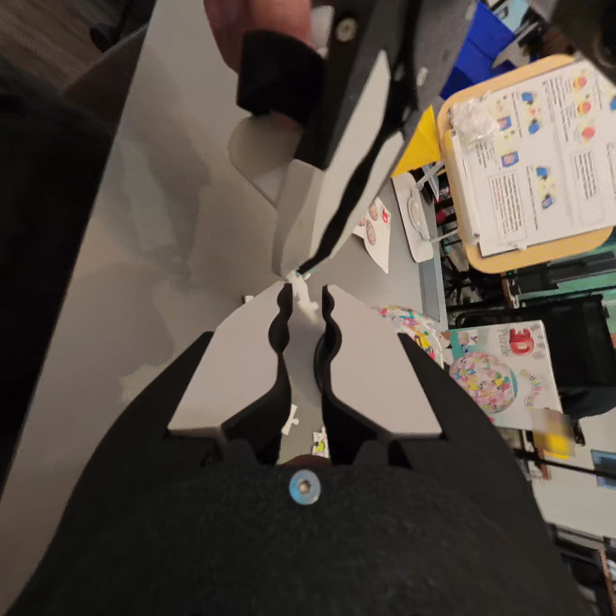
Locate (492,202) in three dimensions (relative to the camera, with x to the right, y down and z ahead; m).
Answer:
(0.343, -0.196, 0.480)

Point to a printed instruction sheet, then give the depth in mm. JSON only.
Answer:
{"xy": [533, 150], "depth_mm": 460}

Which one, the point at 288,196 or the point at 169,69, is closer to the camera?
the point at 288,196

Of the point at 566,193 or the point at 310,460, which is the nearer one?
the point at 310,460

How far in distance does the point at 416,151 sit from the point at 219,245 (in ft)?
1.431

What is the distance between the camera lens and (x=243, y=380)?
0.245 feet

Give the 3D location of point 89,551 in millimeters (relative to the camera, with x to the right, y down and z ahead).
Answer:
(-35, 39, 41)

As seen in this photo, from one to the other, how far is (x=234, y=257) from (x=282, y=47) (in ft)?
0.550

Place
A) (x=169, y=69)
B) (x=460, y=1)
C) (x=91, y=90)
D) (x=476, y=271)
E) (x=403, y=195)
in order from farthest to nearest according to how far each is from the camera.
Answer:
(x=476, y=271) → (x=403, y=195) → (x=91, y=90) → (x=169, y=69) → (x=460, y=1)

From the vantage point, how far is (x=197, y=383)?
74mm

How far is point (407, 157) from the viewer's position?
49.1 centimetres

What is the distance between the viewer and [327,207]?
114 mm

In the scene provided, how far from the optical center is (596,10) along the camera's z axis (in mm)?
86

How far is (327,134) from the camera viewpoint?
90 mm

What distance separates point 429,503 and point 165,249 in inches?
8.48

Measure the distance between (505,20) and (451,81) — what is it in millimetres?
334

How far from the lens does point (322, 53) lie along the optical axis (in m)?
0.098

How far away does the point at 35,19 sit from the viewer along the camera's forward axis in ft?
2.264

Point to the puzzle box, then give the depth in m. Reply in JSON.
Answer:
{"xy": [500, 373], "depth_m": 0.502}
